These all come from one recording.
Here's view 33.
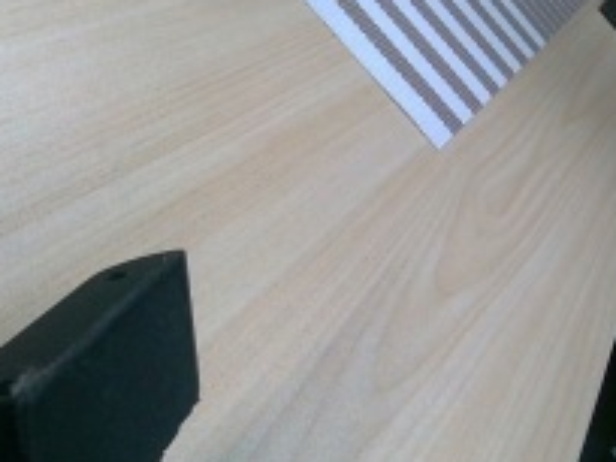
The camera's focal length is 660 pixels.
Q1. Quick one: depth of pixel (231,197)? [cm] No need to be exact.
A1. 17 cm

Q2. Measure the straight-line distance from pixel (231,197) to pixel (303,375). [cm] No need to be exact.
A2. 5 cm

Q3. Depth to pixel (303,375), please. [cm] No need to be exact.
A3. 16 cm

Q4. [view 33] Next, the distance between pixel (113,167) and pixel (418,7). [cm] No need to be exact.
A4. 17 cm

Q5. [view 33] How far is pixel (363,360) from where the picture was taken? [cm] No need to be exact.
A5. 17 cm

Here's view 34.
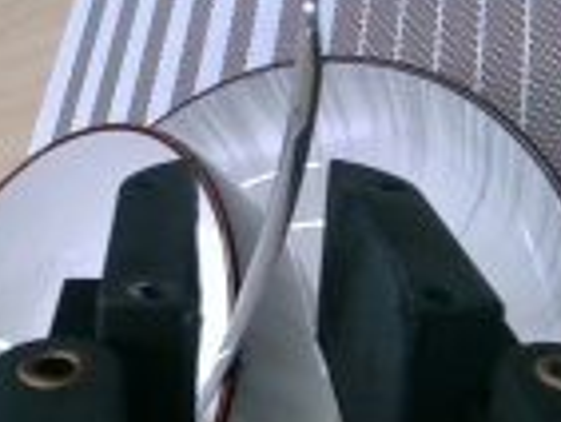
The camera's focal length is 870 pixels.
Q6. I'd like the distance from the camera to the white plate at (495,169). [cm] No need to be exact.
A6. 19 cm

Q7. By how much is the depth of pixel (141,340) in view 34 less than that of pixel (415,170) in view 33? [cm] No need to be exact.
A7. 14 cm

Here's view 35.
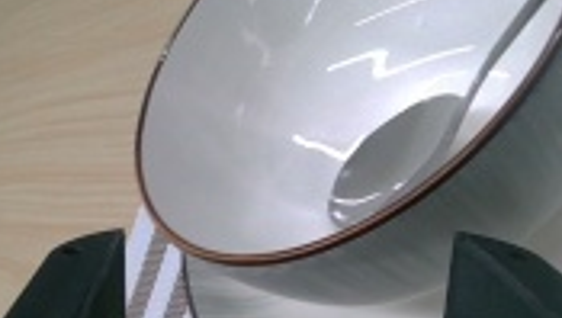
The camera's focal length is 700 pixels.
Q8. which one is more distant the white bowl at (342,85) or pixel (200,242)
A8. The white bowl at (342,85)

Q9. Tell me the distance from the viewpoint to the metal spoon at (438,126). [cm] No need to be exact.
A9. 19 cm

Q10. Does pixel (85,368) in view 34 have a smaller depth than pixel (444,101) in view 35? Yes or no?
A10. Yes

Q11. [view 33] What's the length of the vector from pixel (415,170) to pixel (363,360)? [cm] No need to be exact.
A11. 8 cm

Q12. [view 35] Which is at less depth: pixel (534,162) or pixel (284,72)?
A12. Pixel (534,162)

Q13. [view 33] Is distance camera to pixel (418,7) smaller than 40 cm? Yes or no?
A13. Yes

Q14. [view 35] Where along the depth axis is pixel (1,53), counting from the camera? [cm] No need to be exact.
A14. 52 cm

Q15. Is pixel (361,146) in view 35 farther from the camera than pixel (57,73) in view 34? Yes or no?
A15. No

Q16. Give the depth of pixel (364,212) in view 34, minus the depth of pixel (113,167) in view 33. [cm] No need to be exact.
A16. -7 cm

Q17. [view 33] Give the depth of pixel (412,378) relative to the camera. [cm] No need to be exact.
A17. 17 cm

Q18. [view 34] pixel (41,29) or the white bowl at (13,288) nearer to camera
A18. The white bowl at (13,288)

